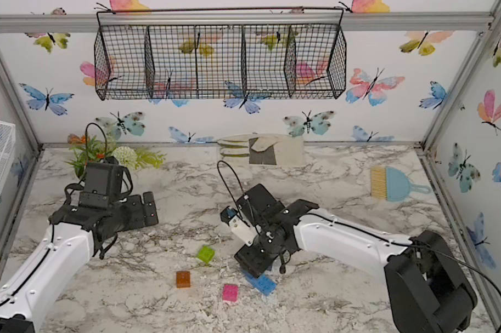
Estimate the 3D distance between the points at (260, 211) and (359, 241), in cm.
21.4
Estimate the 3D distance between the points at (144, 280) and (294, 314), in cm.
34.9
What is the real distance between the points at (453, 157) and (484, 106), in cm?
17.9
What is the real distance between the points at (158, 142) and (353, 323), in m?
0.745
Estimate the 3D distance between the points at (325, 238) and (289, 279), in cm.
36.8
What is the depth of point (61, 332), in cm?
88.5
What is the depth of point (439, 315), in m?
0.509
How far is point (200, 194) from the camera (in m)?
1.123
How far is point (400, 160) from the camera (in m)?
1.201
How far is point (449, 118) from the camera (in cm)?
116.2
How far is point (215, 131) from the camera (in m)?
1.247
